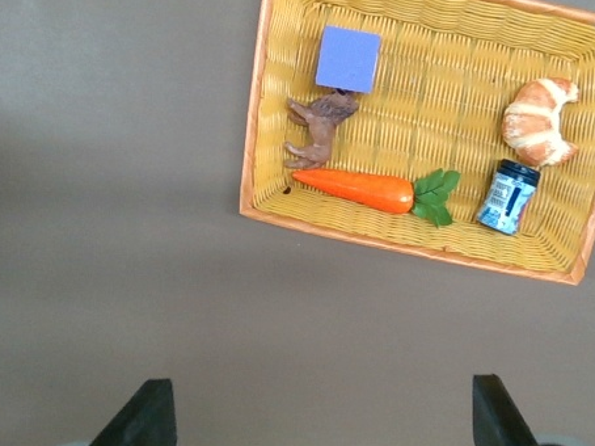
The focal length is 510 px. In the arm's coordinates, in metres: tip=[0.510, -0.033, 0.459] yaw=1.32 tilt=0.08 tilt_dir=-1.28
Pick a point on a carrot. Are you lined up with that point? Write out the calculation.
Carrot: at (387, 193)
Where the gripper would land: (371, 192)
Gap right in the image ~ 0.018 m
Gap up in the image ~ -0.001 m
Image right, in the arm's axes = (cos(yaw), sin(yaw)) = (cos(1.32), sin(1.32)) = (0.248, 0.969)
Image up, in the arm's axes = (-sin(yaw), cos(yaw)) = (-0.969, 0.248)
Move = gap right * image right + gap up * image up = 0.018 * (0.248, 0.969) + (-0.001) * (-0.969, 0.248) = (0.005, 0.017) m
Goal = tip + move = (0.510, -0.033) + (0.005, 0.017) = (0.515, -0.016) m
Length of the move = sqrt(0.005**2 + 0.017**2) = 0.018 m
Lined up (within 0.02 m)? 0.018 < 0.02, so yes
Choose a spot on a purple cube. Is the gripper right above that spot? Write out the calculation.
Purple cube: at (349, 53)
Where the gripper would land: (371, 192)
Gap right in the image ~ -0.021 m
Gap up in the image ~ 0.151 m
Image right, in the arm's axes = (cos(yaw), sin(yaw)) = (cos(1.32), sin(1.32)) = (0.248, 0.969)
Image up, in the arm's axes = (-sin(yaw), cos(yaw)) = (-0.969, 0.248)
Move = gap right * image right + gap up * image up = -0.021 * (0.248, 0.969) + 0.151 * (-0.969, 0.248) = (-0.152, 0.017) m
Goal = tip + move = (0.510, -0.033) + (-0.152, 0.017) = (0.358, -0.016) m
Length of the move = sqrt((-0.152)**2 + 0.017**2) = 0.153 m
Lined up (within 0.02 m)? 0.153 >= 0.02, so no
